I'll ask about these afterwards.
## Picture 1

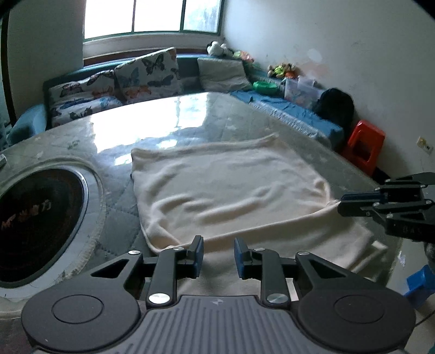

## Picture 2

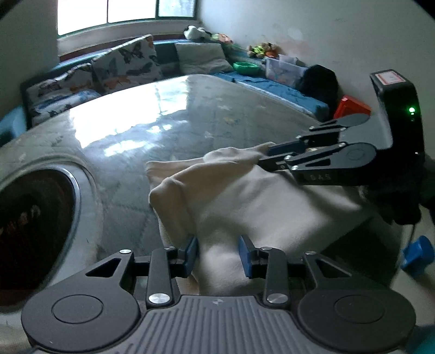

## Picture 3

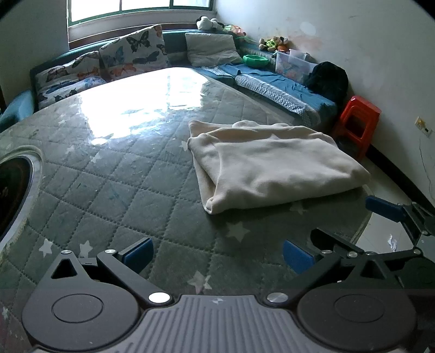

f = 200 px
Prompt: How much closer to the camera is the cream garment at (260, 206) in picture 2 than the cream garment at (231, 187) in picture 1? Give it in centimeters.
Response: 8.5cm.

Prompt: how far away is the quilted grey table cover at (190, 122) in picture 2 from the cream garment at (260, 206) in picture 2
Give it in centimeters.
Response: 22.5cm.

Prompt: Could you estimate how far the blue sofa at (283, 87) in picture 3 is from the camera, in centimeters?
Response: 146.6cm.

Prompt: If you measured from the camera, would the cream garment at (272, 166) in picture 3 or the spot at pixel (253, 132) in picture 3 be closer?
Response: The cream garment at (272, 166) in picture 3.

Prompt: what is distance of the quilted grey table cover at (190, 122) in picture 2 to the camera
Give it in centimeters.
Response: 34.5cm.

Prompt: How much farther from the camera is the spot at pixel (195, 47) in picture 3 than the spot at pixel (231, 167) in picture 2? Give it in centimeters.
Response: 148.6cm.

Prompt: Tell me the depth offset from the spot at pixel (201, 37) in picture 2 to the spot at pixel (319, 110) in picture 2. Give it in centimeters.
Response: -42.4cm.

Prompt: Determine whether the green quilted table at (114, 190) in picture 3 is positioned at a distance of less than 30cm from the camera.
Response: Yes.

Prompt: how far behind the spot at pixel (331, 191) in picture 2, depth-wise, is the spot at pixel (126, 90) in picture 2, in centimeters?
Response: 26.7cm.

